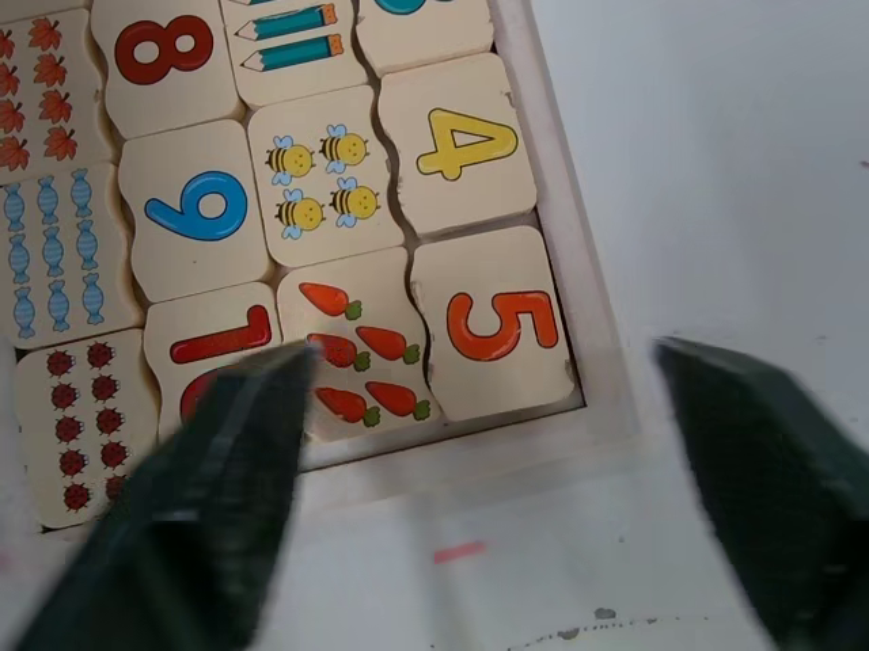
Question: How wide is the bee picture tile at column 321, row 166 where the fingers would close on it in cm?
Answer: 2.7

Question: If I'm looking through this camera, how far away is the bee picture tile at column 321, row 166 in cm?
Answer: 11.0

